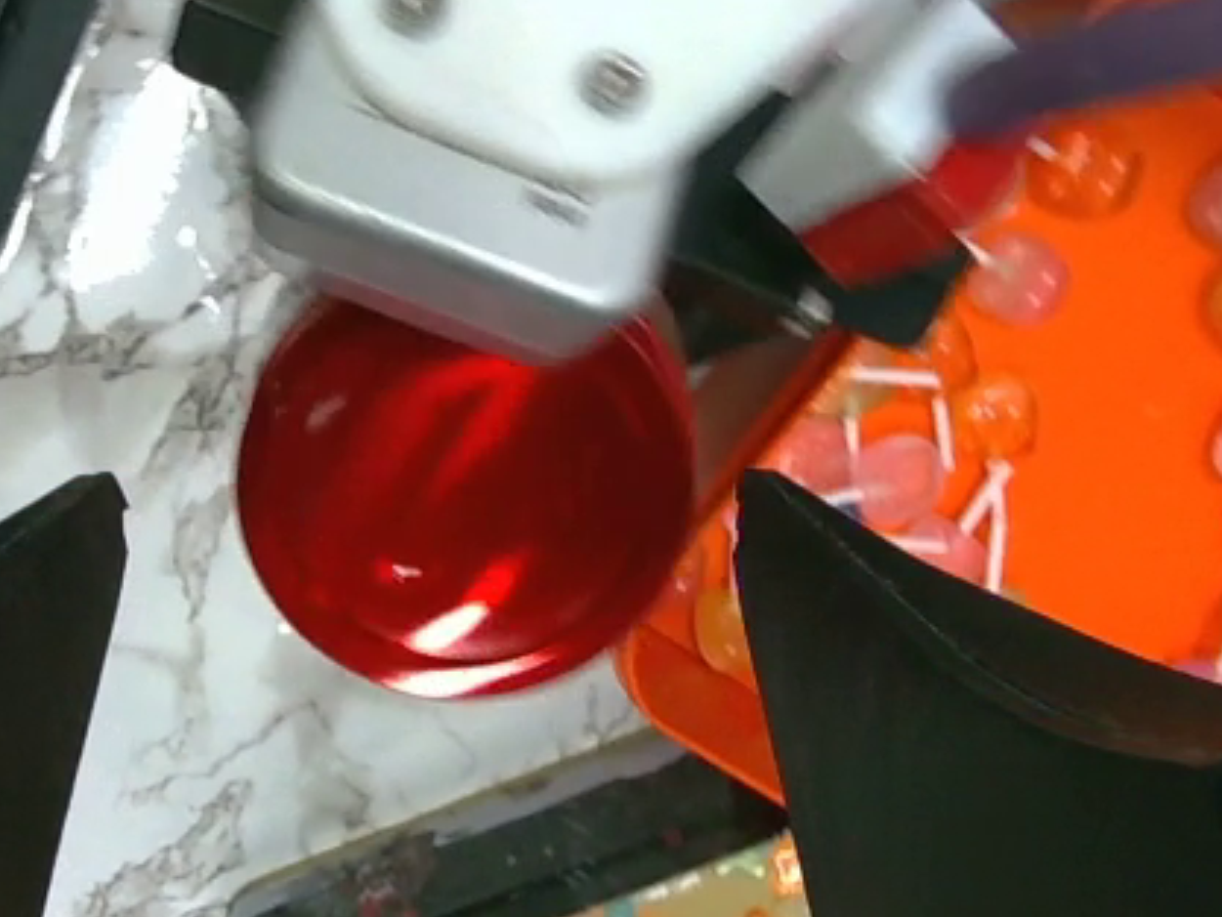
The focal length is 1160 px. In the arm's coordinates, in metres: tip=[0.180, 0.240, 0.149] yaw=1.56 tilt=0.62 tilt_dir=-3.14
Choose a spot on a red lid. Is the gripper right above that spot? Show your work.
Red lid: at (464, 505)
Where the gripper would land: (425, 493)
Error right in the picture ≈ 0.005 m
Error up in the picture ≈ -0.002 m
Picture right, in the arm's axes = (cos(yaw), sin(yaw)) = (cos(1.56), sin(1.56)) = (0.011, 1.000)
Picture up, in the arm's axes = (-sin(yaw), cos(yaw)) = (-1.000, 0.011)
Move = error right × picture right + error up × picture up = 0.005 × (0.011, 1.000) + (-0.002) × (-1.000, 0.011) = (0.002, 0.005) m
Target = tip + move = (0.180, 0.240) + (0.002, 0.005) = (0.182, 0.245) m
Length of the move = √(0.002² + 0.005²) = 0.005 m
Lined up (within 0.02 m)? 0.005 < 0.02, so yes
